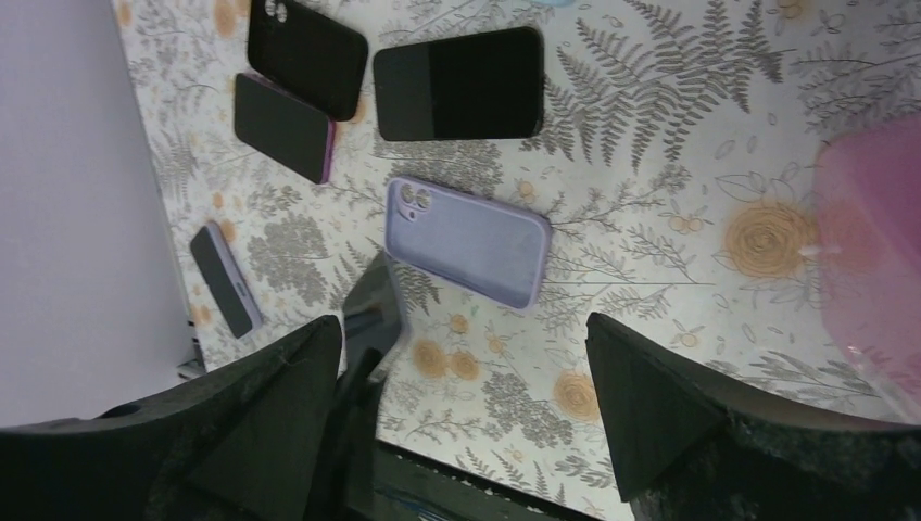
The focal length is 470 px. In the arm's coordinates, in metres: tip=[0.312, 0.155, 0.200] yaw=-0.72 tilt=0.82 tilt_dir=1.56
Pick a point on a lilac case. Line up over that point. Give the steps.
Lilac case: at (471, 239)
Going straight down, the gripper lands at: (638, 221)
Error right in the picture ≈ -0.126 m
Error up in the picture ≈ -0.026 m
Picture right, in the arm's axes = (cos(yaw), sin(yaw)) = (cos(-0.72), sin(-0.72)) = (0.752, -0.659)
Picture up, in the arm's axes = (-sin(yaw), cos(yaw)) = (0.659, 0.752)
Move = error right × picture right + error up × picture up = -0.126 × (0.752, -0.659) + (-0.026) × (0.659, 0.752) = (-0.112, 0.063) m
Target = tip + move = (0.312, 0.155) + (-0.112, 0.063) = (0.200, 0.218) m
Distance to move = √((-0.112)² + 0.063²) = 0.129 m
Lined up before the move (within 0.02 m)? 0.129 ≥ 0.02, so no
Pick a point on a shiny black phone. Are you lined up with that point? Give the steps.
Shiny black phone: at (282, 127)
Going straight down, the gripper lands at: (638, 221)
Error right in the picture ≈ -0.345 m
Error up in the picture ≈ 0.062 m
Picture right, in the arm's axes = (cos(yaw), sin(yaw)) = (cos(-0.72), sin(-0.72)) = (0.752, -0.659)
Picture up, in the arm's axes = (-sin(yaw), cos(yaw)) = (0.659, 0.752)
Move = error right × picture right + error up × picture up = -0.345 × (0.752, -0.659) + 0.062 × (0.659, 0.752) = (-0.219, 0.274) m
Target = tip + move = (0.312, 0.155) + (-0.219, 0.274) = (0.093, 0.429) m
Distance to move = √((-0.219)² + 0.274²) = 0.351 m
Lined up (within 0.02 m)? 0.351 ≥ 0.02, so no
